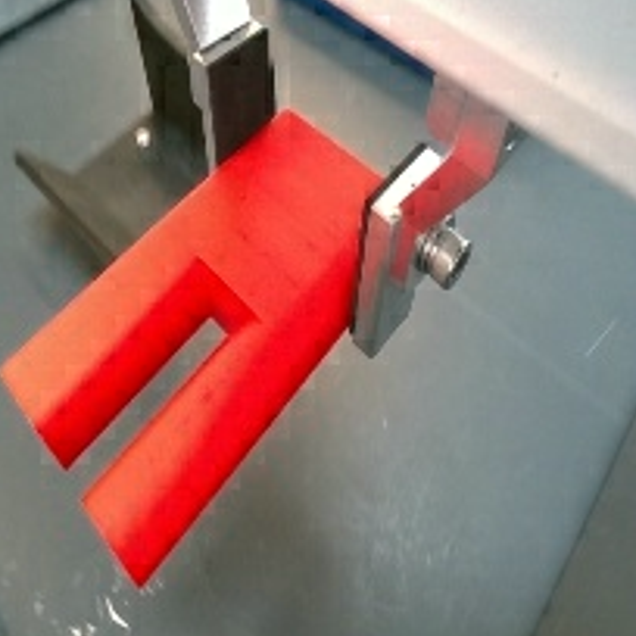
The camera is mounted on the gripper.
range to point <151, 82>	33.1 cm
farther item, point <219, 148> vs point <185, 91>	Point <185, 91>
point <185, 91> / point <506, 194> distance	21.1 cm
larger camera distance point <506, 194> or point <1, 522>	Point <506, 194>
point <394, 116> distance from viewpoint	35.7 cm
estimated depth of point <14, 447>	23.0 cm
